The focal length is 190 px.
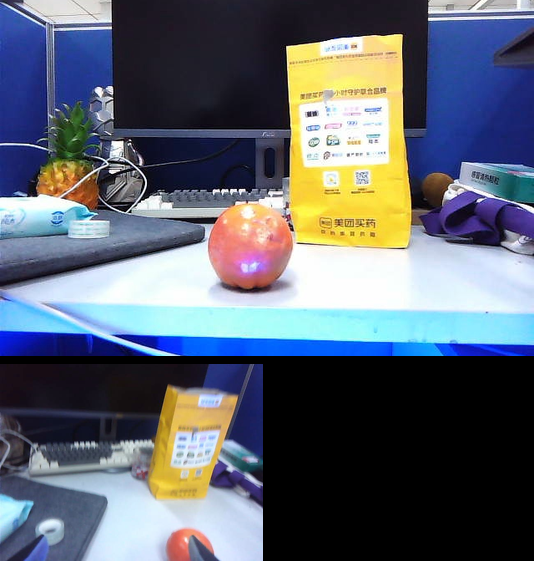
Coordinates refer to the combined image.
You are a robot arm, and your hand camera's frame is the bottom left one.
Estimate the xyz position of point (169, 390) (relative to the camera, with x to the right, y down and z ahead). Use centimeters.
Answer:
(7.7, -16.3, 42.2)

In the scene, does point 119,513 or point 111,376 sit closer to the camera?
point 119,513

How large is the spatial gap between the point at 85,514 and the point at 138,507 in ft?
0.439

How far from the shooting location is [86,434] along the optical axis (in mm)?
727

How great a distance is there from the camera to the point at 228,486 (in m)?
0.596

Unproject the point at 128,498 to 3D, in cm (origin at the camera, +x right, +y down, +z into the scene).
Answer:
(-1.9, 9.5, 49.8)

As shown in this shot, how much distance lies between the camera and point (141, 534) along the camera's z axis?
39.1 centimetres

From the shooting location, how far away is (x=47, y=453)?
586mm

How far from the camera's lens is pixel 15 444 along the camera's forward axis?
544mm

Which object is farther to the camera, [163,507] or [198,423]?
[163,507]

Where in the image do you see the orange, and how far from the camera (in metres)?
(184, 544), 0.294 metres

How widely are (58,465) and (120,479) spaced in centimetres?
18.9

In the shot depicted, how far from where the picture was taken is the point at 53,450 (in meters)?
0.605

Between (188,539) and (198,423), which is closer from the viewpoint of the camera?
(188,539)

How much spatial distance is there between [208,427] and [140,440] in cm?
42.9

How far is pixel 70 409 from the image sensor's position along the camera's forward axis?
0.523m

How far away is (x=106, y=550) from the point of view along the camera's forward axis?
34.7 cm

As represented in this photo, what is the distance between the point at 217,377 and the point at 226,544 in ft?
2.259
